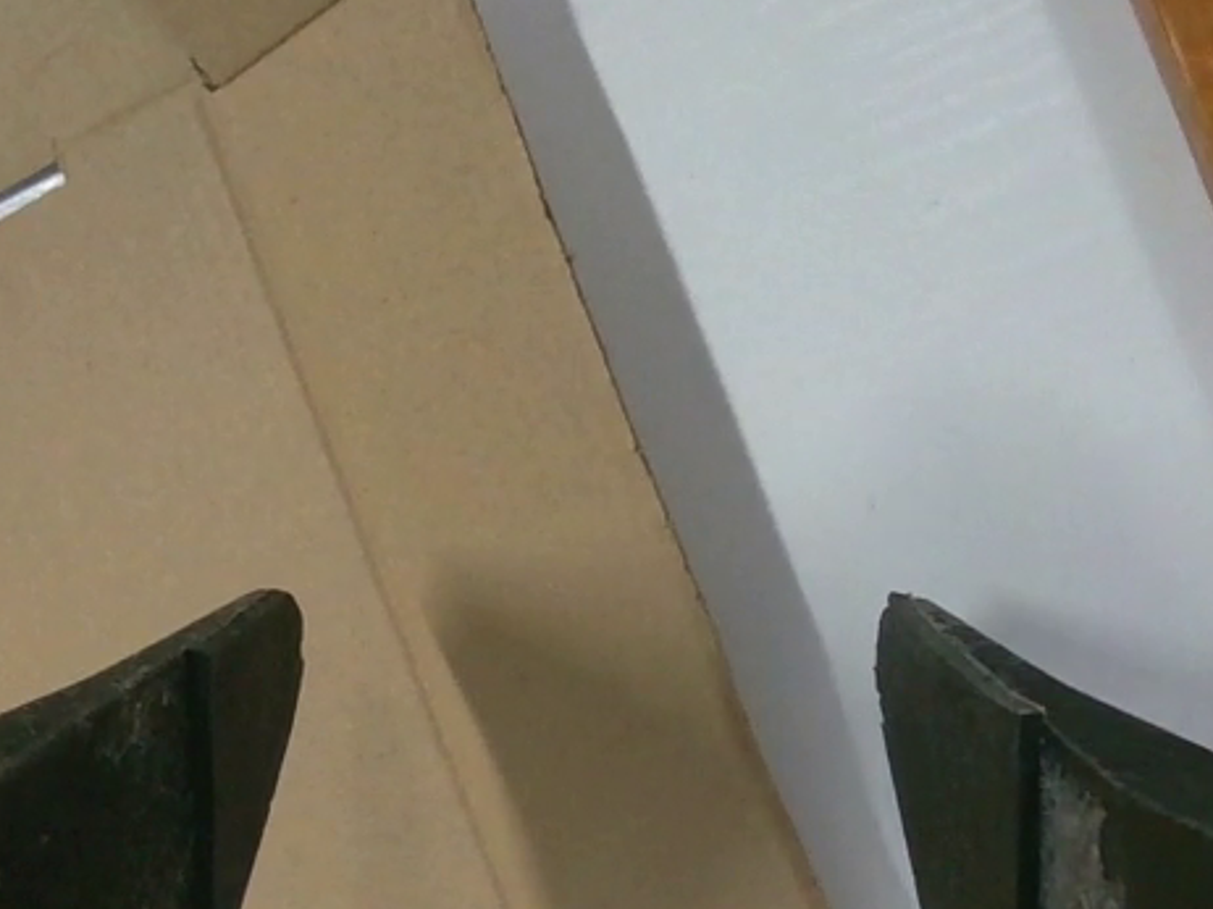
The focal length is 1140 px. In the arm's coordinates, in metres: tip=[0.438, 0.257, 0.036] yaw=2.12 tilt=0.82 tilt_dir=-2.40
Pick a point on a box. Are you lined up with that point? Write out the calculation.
Box: at (227, 376)
Spot straight below the gripper: (620, 594)
Gap right in the image ≈ -0.065 m
Gap up in the image ≈ 0.032 m
Image right, in the arm's axes = (cos(yaw), sin(yaw)) = (cos(2.12), sin(2.12)) = (-0.522, 0.853)
Image up, in the arm's axes = (-sin(yaw), cos(yaw)) = (-0.853, -0.522)
Move = gap right × image right + gap up × image up = -0.065 × (-0.522, 0.853) + 0.032 × (-0.853, -0.522) = (0.007, -0.072) m
Goal = tip + move = (0.438, 0.257) + (0.007, -0.072) = (0.445, 0.185) m
Distance to move = √(0.007² + (-0.072)²) = 0.072 m
Lined up (within 0.02 m)? 0.072 ≥ 0.02, so no
